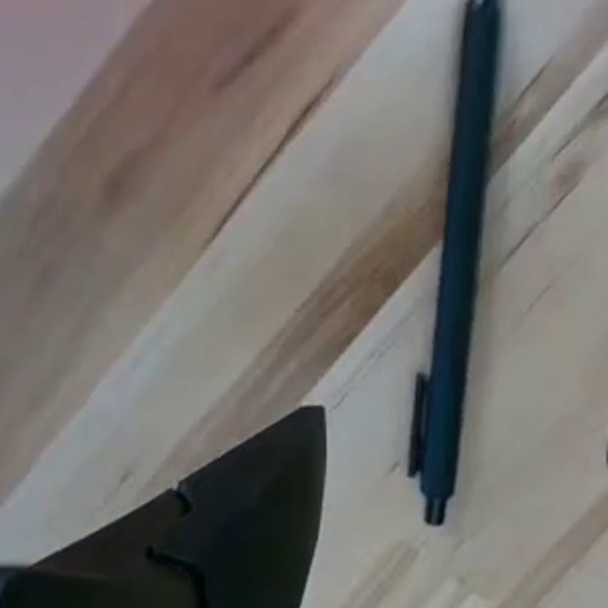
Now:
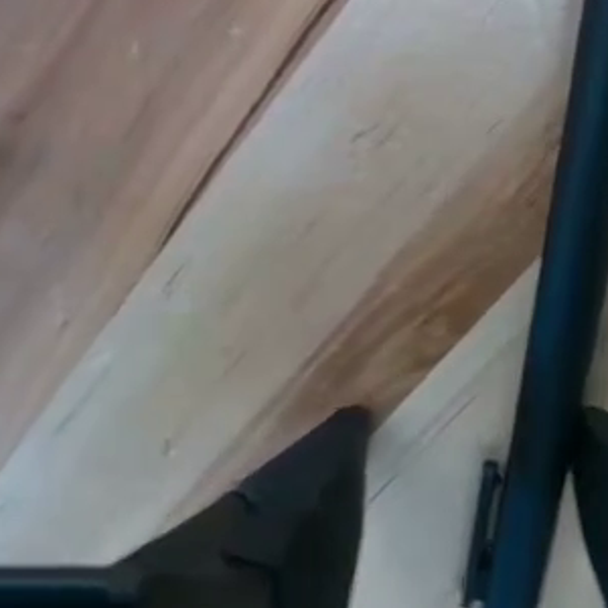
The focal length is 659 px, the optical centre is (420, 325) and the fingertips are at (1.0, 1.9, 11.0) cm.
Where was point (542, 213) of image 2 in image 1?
[438, 221]
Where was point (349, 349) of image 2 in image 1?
[323, 304]
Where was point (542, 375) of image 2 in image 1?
[444, 325]
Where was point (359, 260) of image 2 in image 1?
[328, 250]
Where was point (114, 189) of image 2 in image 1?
[183, 208]
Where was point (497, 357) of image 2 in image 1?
[414, 307]
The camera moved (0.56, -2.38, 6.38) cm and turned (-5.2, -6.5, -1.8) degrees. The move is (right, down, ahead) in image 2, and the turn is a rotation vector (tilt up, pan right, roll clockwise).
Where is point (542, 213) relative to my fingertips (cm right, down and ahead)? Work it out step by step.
In image 1: (438, 221)
Lens distortion: small
With the camera's turn undone = (438, 221) rotated by (5.2, 6.5, 1.8) degrees = (519, 159)
Disparity in y = 159 - 213 = -54 px
Pixels from centre = 159 - 325 = -166 px
Depth = (focal length * move down - pixels from centre * move ahead) / disparity = (659 * (-2.38) - (-166) * 6.38) / (-54) = (-1568.42 - (-1059.08)) / (-54) = -509.34 / (-54) = 9.4 cm
Right of the camera = (x - centre x) * depth / focal length = (542 - 420) * 9.4 / 659 = 1.7 cm
Down from the camera = (y - centre y) * depth / focal length = (213 - 325) * 9.4 / 659 = -1.6 cm
Offset = (right, down, depth) - fingertips = (1.7, -1.6, 9.4) - (1.0, 1.9, 11.0) = (0.7, -3.5, -1.6) cm
Between the fingers? no
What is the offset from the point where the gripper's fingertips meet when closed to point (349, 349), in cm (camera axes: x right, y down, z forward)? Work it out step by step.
In image 1: (323, 304)
Lens distortion: small
With the camera's turn undone = (323, 304) rotated by (5.2, 6.5, 1.8) degrees = (400, 242)
Disparity in y = 242 - 349 = -107 px
Pixels from centre = 242 - 325 = -83 px
Depth = (focal length * move down - pixels from centre * move ahead) / disparity = (659 * (-2.38) - (-83) * 6.38) / (-107) = (-1568.42 - (-529.54)) / (-107) = -1038.88 / (-107) = 9.7 cm
Right of the camera = (x - centre x) * depth / focal length = (349 - 420) * 9.7 / 659 = -1.0 cm
Down from the camera = (y - centre y) * depth / focal length = (349 - 325) * 9.7 / 659 = 0.4 cm
Offset = (right, down, depth) - fingertips = (-1.0, 0.4, 9.7) - (1.0, 1.9, 11.0) = (-2.0, -1.5, -1.3) cm
Between the fingers? no
